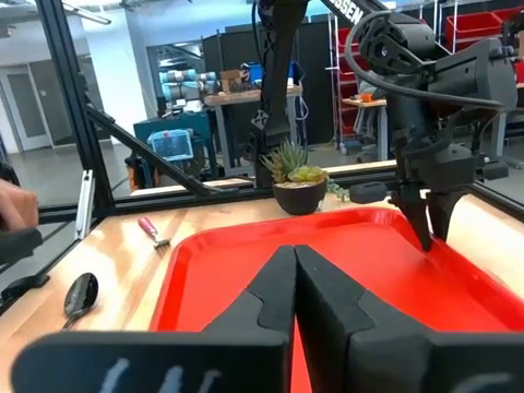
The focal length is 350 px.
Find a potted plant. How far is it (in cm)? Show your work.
Position in the image: (302, 183)
Edges: (278, 204), (316, 166)
Size in pixels = sqrt((316 - 278)^2 + (204 - 166)^2) = 54 px
True size: about 9.5 cm
Depth = focal length * true size / size in pixels = 350 * 9.5 / 54 = 61.6 cm
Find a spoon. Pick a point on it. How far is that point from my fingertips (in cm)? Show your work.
Where the fingertips would meet: at (291, 259), depth: about 10.9 cm
Spoon: at (82, 295), depth: about 42.7 cm
Forward = object depth - fingertip depth = 42.7 - 10.9 = 31.8 cm
Right of the fingertips: about -22.3 cm
Down from the fingertips: about 9.9 cm
Straight-line distance = sqrt(forward^2 + right^2 + down^2) = sqrt(31.8^2 + (-22.3)^2 + 9.9^2) = 40.1 cm
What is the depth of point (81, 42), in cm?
451.5
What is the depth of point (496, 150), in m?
3.585
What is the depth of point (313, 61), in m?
4.235
